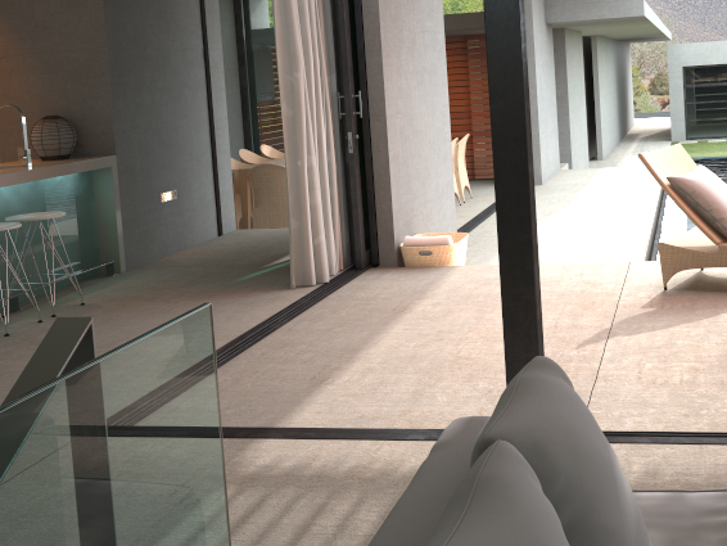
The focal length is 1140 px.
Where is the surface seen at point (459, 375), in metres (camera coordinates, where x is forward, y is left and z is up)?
(5.25, -0.44, -0.47)

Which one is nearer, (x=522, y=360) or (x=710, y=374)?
(x=522, y=360)

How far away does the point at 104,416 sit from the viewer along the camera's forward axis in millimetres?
1702

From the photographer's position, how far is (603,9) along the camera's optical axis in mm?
16780

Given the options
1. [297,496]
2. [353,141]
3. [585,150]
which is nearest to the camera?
[297,496]

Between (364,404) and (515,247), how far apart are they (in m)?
1.29

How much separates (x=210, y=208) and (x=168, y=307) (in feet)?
10.5

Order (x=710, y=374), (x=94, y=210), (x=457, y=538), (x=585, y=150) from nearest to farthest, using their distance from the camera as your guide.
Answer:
1. (x=457, y=538)
2. (x=710, y=374)
3. (x=94, y=210)
4. (x=585, y=150)

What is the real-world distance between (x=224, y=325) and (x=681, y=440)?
3213 millimetres

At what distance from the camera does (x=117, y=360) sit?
1737 millimetres

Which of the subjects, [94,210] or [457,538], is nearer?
[457,538]

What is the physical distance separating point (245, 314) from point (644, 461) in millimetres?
3456

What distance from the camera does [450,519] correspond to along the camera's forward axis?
131 cm

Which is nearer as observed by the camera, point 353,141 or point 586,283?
point 586,283

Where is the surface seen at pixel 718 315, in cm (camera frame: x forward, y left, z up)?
(602, -190, -23)

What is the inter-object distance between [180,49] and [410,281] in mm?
3503

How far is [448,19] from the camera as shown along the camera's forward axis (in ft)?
57.3

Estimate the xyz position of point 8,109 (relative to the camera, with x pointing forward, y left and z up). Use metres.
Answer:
(8.93, 2.77, 1.28)

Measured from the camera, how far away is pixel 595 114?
96.0 ft

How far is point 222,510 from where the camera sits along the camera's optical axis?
2103 millimetres

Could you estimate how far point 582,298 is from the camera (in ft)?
22.0

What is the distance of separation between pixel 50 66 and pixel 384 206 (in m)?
2.85

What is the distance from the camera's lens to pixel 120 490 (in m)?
1.75
